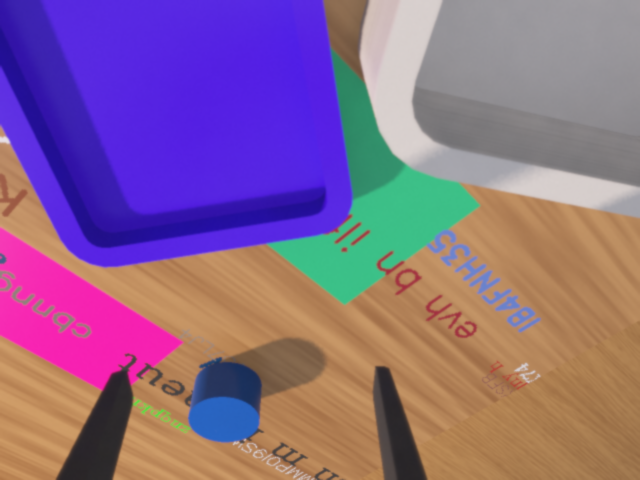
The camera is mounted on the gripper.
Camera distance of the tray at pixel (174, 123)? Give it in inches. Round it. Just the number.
6
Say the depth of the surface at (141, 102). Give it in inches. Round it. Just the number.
6
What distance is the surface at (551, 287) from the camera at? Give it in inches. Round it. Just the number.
8
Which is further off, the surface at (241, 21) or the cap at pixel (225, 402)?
cap at pixel (225, 402)
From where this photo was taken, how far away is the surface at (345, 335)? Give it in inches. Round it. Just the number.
8
